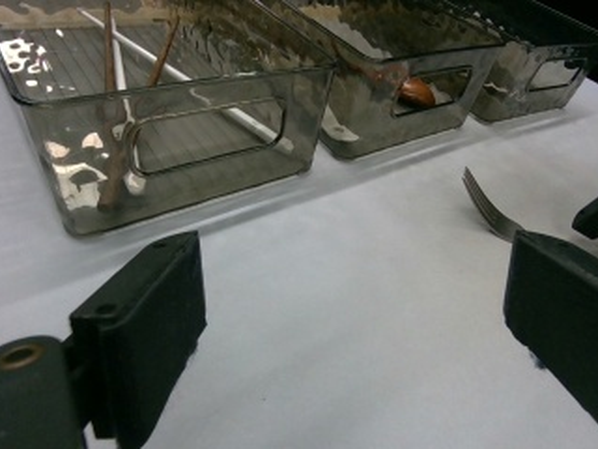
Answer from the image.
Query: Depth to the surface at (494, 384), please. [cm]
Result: About 18.7 cm.
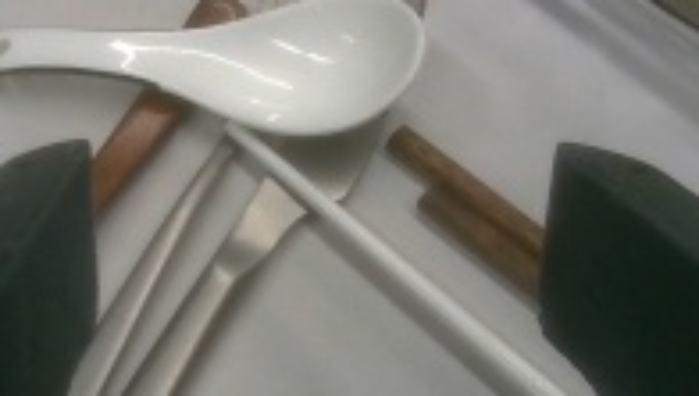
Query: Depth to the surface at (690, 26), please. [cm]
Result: About 22.4 cm.
